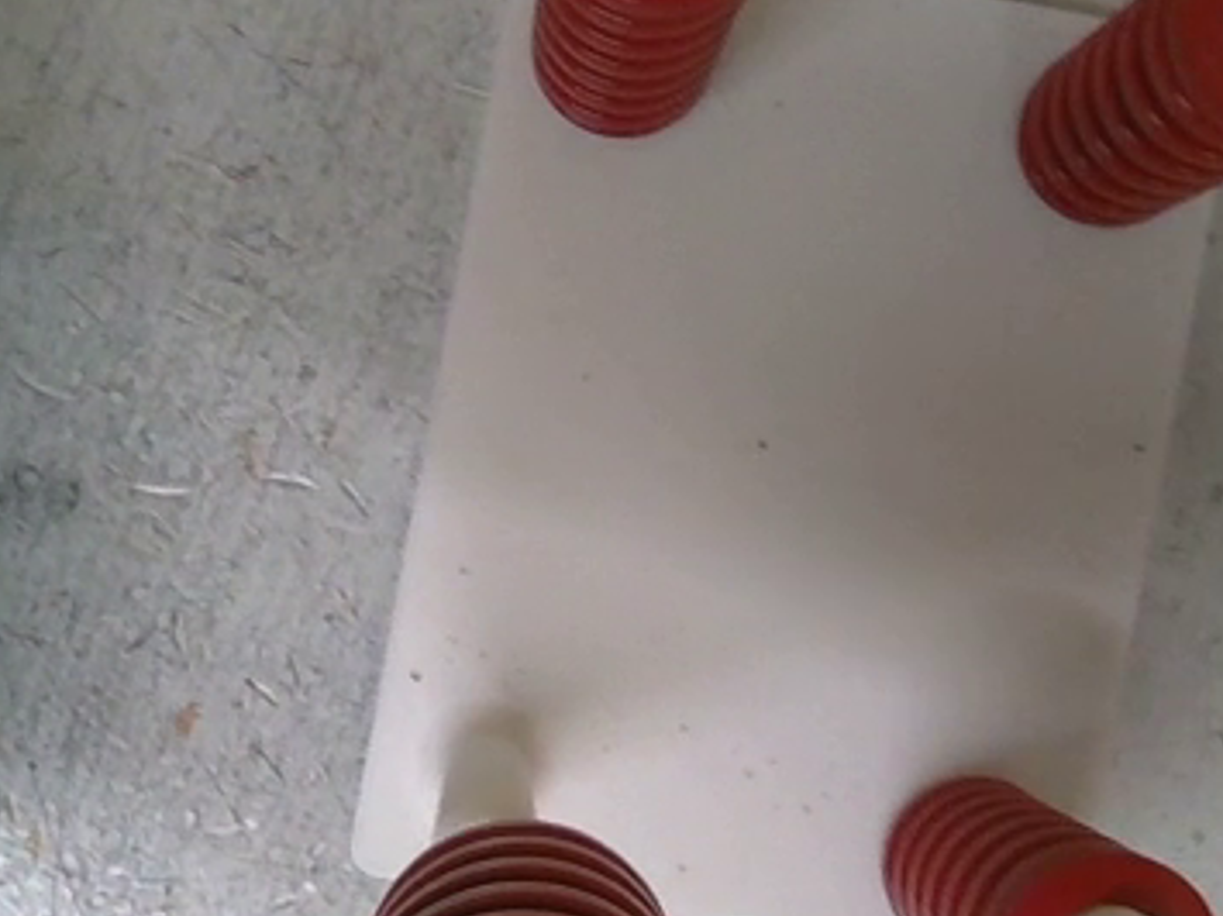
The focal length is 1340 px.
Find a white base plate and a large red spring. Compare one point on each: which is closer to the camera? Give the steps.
White base plate: at (794, 459), depth ≈ 22.9 cm
Large red spring: at (625, 36), depth ≈ 18.1 cm
Compare the depths: 18.1 < 22.9
Answer: large red spring
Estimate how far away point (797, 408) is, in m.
0.229
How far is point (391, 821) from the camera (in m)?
0.219
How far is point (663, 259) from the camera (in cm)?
22.9
